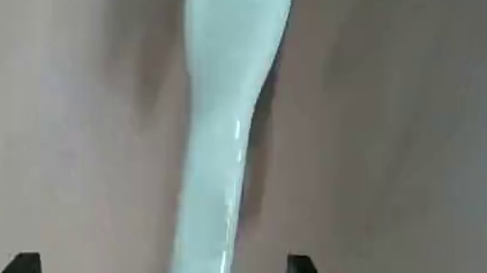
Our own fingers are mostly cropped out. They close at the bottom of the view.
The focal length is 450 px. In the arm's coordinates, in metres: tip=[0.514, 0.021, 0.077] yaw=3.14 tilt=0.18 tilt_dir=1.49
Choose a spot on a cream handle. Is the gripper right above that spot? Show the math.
Cream handle: pixel (217, 135)
Going straight down, the gripper lands at: (177, 175)
Gap right in the image ≈ 0.019 m
Gap up in the image ≈ 0.031 m
Image right, in the arm's axes = (cos(yaw), sin(yaw)) = (cos(3.14), sin(3.14)) = (-1.000, 0.002)
Image up, in the arm's axes = (-sin(yaw), cos(yaw)) = (-0.002, -1.000)
Move = gap right · image right + gap up · image up = 0.019 · (-1.000, 0.002) + 0.031 · (-0.002, -1.000) = (-0.019, -0.031) m
Target = tip + move = (0.514, 0.021) + (-0.019, -0.031) = (0.495, -0.010) m
Length of the move = √((-0.019)² + (-0.031)²) = 0.036 m
Lined up (within 0.02 m)? 0.036 ≥ 0.02, so no
